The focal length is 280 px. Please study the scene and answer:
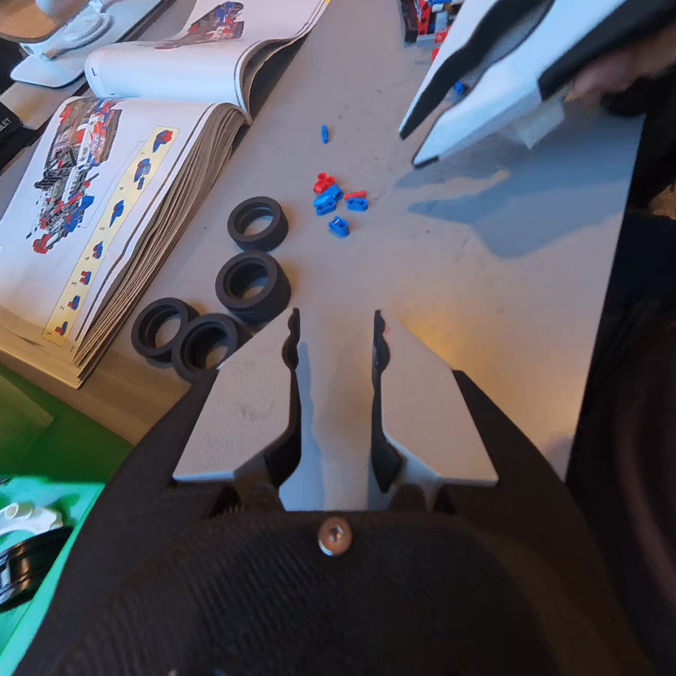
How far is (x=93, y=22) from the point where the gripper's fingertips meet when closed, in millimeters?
633

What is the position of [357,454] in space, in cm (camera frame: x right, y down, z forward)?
(1.0, 6.0, 14.7)

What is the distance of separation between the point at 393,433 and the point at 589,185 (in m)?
0.21

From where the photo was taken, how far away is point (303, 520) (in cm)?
5.2

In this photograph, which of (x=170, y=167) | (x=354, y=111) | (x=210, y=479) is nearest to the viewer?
(x=210, y=479)

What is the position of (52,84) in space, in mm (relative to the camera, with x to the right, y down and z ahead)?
(-388, -344, 386)

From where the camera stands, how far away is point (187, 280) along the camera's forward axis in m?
0.21

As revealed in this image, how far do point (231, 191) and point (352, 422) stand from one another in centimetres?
21.4

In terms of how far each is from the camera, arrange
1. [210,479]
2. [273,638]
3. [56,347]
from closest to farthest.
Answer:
[273,638] → [210,479] → [56,347]

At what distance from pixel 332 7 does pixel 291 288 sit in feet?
1.20

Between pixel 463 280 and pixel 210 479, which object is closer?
pixel 210 479

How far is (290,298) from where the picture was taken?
190 mm

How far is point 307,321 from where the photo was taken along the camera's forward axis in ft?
0.59

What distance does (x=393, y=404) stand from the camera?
0.08 metres

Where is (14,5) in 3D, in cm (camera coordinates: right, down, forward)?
(-32.8, -33.7, 28.8)

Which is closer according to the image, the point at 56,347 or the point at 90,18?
the point at 56,347

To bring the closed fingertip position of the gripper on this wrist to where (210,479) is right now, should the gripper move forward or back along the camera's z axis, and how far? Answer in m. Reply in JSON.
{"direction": "back", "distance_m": 0.090}

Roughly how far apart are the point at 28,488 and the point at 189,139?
262 mm

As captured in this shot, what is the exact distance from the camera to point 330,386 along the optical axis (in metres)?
0.16

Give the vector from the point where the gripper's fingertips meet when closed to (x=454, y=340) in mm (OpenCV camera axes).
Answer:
(65, 16, 6)

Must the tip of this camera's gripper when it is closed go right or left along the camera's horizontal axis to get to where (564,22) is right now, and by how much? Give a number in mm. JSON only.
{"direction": "right", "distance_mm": 94}

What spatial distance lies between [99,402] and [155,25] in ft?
1.76

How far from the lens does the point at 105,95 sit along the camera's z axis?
301 millimetres

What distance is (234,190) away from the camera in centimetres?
24.0

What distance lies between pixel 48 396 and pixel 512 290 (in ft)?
0.99

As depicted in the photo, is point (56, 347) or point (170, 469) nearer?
point (170, 469)

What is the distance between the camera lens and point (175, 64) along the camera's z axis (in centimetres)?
26.4
